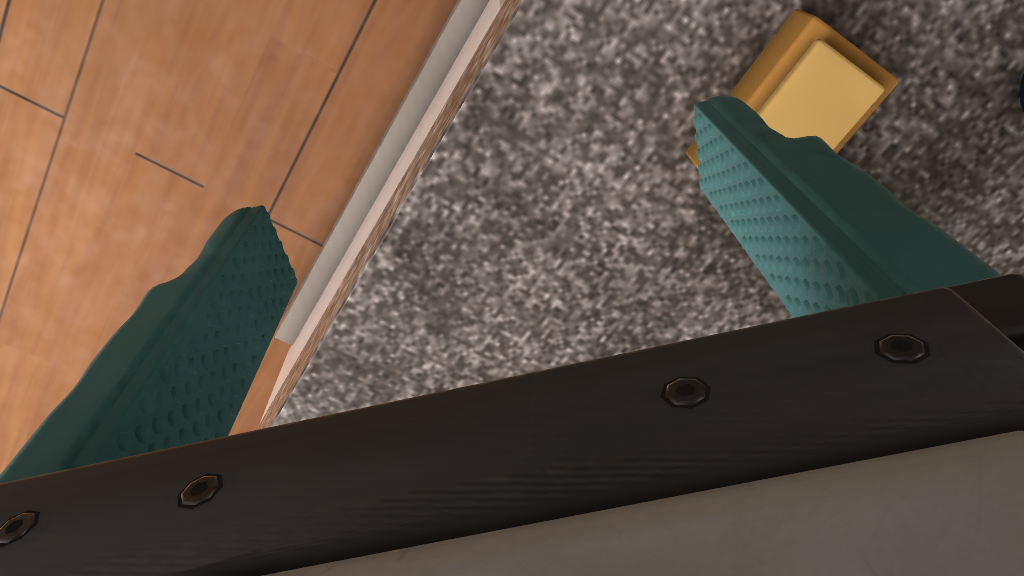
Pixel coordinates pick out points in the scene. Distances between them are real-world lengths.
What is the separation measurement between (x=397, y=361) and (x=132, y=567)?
1.302 ft

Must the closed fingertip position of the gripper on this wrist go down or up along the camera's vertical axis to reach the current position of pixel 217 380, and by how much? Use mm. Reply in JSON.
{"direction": "down", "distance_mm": 42}

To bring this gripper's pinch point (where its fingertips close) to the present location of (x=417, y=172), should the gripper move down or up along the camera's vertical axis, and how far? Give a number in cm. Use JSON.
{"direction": "up", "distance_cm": 4.3}

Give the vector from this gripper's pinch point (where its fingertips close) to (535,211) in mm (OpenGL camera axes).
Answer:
(21, 21, -227)

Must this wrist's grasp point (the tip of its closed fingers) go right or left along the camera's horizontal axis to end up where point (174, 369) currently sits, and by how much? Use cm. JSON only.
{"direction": "left", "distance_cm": 5.3}

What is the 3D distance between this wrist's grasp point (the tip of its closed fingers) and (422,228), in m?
0.234

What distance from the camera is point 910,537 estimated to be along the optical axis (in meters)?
0.050

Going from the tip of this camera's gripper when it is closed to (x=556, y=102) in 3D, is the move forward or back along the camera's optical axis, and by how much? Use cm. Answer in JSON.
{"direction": "forward", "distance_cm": 19.5}

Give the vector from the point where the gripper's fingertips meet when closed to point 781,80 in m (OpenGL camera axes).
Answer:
(0.141, 0.080, -0.168)

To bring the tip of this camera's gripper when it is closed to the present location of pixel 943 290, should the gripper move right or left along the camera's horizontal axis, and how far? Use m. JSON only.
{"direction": "right", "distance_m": 0.052}

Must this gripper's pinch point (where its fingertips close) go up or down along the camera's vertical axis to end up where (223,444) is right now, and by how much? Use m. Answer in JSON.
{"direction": "down", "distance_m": 0.041}

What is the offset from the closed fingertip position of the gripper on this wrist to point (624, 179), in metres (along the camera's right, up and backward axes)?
(0.071, 0.038, -0.219)

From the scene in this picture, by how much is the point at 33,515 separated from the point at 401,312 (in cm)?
36.6

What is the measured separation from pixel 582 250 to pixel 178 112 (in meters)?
1.129

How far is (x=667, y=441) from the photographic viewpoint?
6.4 centimetres

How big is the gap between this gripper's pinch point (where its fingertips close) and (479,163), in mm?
216

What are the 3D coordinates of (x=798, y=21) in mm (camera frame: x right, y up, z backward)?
(142, 132, -349)

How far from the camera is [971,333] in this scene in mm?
67

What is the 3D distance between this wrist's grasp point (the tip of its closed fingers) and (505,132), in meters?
0.211

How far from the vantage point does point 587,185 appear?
1.325 ft
